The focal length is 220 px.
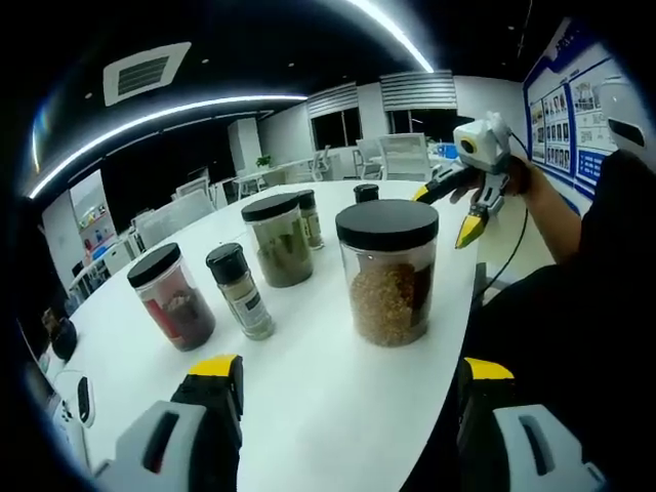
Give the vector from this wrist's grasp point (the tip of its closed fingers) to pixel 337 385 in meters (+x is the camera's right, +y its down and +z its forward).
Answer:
(-0.003, 0.057, 0.044)

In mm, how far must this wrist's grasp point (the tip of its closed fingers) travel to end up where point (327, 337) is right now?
101

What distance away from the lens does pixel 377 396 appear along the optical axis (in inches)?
6.09

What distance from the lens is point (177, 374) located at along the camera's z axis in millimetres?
178

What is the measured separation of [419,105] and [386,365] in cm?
461.6

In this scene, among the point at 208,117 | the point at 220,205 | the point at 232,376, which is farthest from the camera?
the point at 220,205

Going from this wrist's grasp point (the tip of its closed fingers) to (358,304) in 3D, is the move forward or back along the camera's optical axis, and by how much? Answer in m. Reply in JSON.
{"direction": "forward", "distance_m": 0.063}

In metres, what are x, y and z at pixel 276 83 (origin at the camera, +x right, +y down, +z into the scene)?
(-1.349, -3.574, 3.017)

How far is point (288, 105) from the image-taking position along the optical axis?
176.12 inches

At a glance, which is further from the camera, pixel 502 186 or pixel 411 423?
pixel 502 186

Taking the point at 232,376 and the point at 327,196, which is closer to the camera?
the point at 232,376

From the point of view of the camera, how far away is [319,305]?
266 mm

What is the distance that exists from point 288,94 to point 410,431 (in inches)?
221.40

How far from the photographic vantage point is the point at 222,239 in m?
0.56

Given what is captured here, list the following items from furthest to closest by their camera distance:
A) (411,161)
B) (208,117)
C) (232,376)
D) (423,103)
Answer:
1. (208,117)
2. (423,103)
3. (411,161)
4. (232,376)

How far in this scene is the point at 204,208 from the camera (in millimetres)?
1001

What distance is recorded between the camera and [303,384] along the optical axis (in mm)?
173

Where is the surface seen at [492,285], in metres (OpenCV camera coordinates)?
(0.300, 0.045, 0.361)

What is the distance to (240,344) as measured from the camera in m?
0.22

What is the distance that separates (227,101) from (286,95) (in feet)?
4.65

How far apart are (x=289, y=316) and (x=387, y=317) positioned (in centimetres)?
13.3

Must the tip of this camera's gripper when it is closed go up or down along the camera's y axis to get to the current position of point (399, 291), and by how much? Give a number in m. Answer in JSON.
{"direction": "up", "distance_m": 0.029}

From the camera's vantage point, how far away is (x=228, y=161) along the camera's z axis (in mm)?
5007

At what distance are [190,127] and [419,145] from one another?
5.33m

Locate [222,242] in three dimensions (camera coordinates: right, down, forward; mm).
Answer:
(-338, -58, 533)

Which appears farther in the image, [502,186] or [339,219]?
[502,186]

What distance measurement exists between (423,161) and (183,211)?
1855mm
